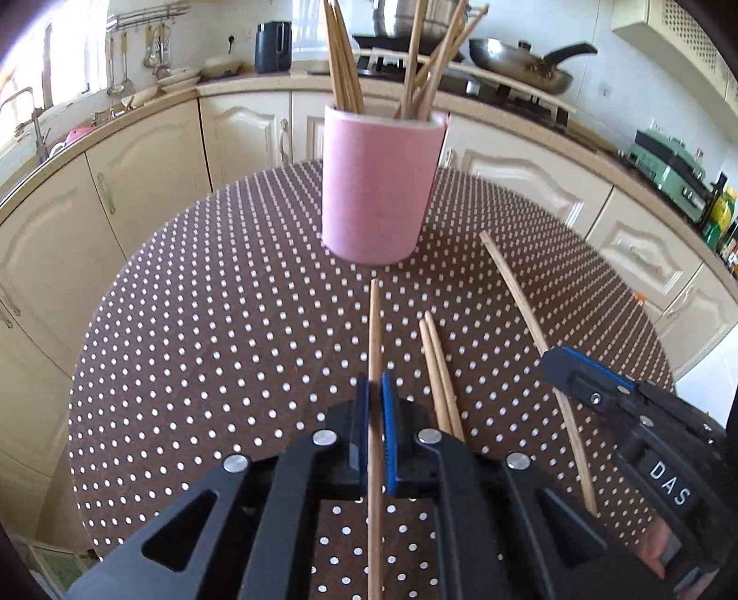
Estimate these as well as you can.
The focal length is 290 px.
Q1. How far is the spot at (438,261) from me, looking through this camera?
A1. 23.3cm

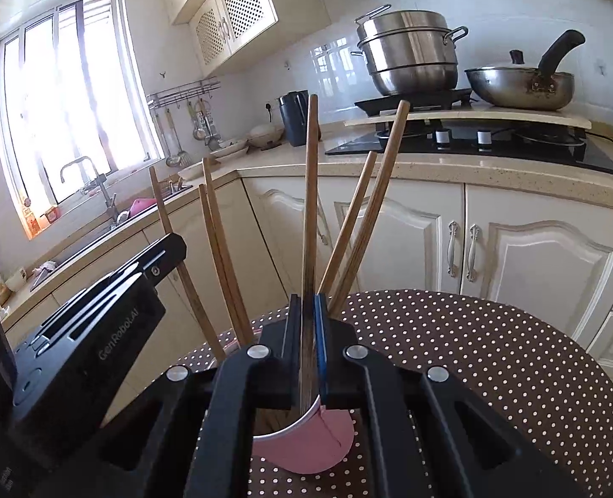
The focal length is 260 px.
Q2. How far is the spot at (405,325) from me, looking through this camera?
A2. 26.9cm

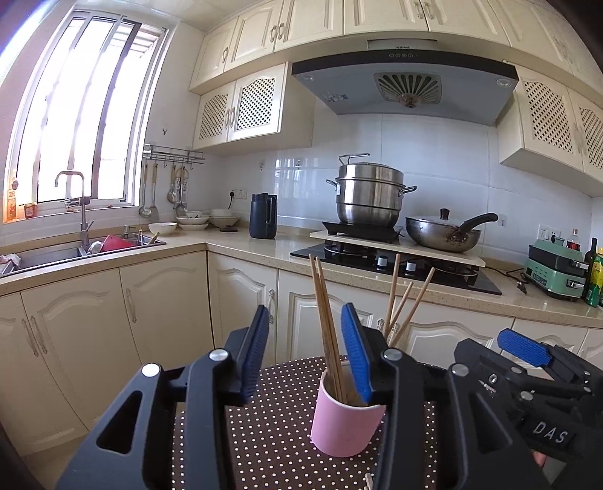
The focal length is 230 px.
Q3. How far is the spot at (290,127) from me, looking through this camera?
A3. 108.3cm

